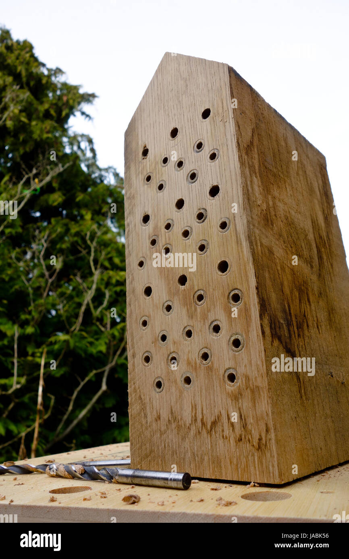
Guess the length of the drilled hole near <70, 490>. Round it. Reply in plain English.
In the real world, the longest dimension of the drilled hole near <70, 490> is about 3 cm.

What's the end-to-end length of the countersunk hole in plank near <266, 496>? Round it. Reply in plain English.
The estimate for the length of the countersunk hole in plank near <266, 496> is 3 cm.

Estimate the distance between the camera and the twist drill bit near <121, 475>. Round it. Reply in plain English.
The range from the camera to the twist drill bit near <121, 475> is 43 cm.

